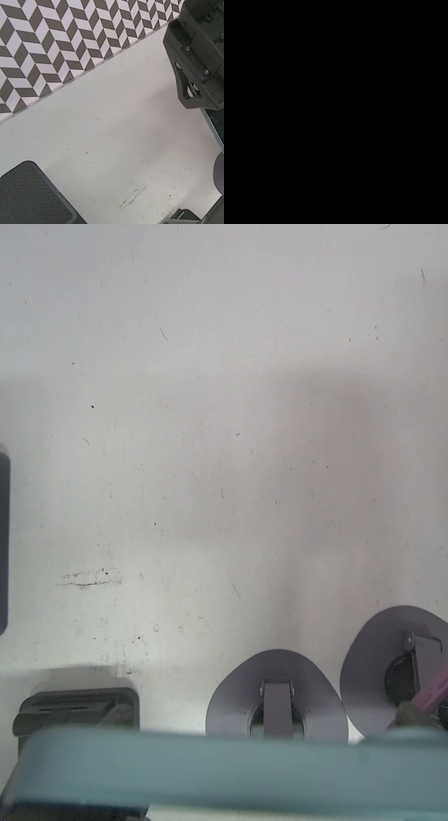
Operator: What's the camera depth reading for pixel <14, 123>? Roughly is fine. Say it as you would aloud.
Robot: fifty-two centimetres
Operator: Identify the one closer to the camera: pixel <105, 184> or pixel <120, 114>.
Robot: pixel <105, 184>
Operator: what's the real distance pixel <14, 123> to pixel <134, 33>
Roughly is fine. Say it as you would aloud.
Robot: thirty-two centimetres
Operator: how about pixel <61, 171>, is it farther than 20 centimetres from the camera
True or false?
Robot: true
